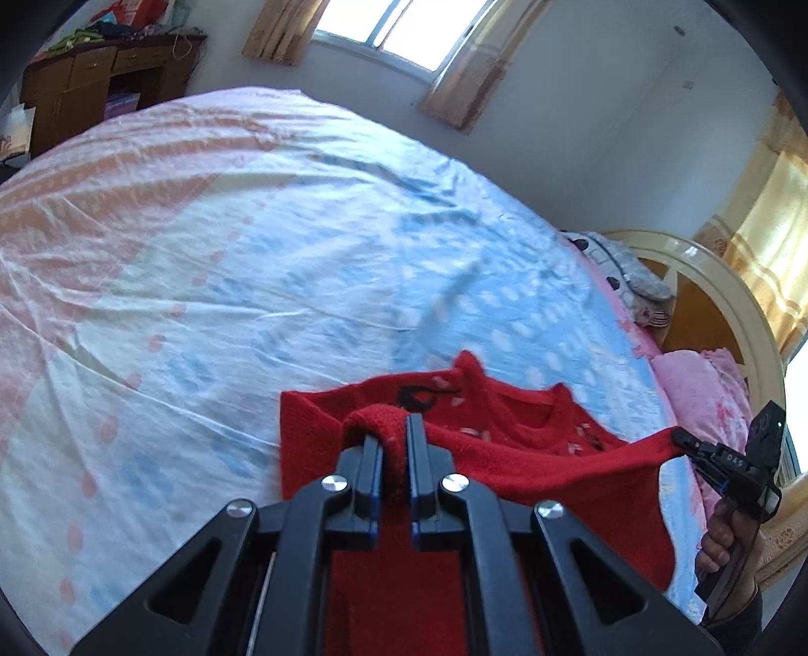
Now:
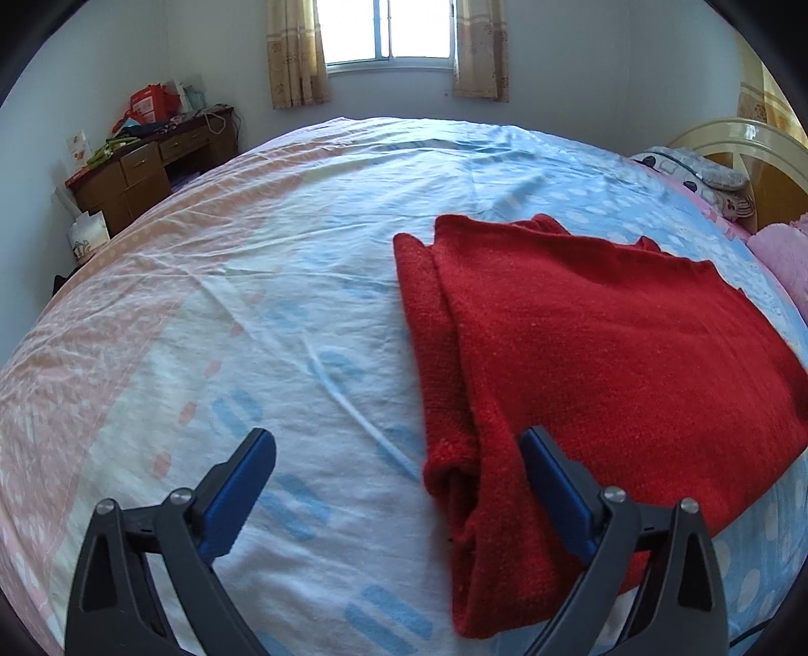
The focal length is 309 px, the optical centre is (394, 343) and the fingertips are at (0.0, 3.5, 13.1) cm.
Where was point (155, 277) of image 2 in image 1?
[4, 316]
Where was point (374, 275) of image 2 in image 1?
[252, 431]
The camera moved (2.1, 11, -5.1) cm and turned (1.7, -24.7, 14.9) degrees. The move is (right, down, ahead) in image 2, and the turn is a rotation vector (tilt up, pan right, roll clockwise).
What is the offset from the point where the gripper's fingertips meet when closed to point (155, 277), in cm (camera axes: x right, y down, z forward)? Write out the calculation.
In image 1: (4, 316)
Lens distortion: too large to triangulate
Depth by eye ≈ 22.2 cm
Right of the camera ≈ -22.6 cm
Down from the camera ≈ -6.2 cm
From the fingertips = (right, down, depth) - fingertips = (-22.6, -6.2, 22.2) - (0.0, 3.5, 13.1) = (-22.6, -9.7, 9.1) cm
Is that point where the fingertips would close? no
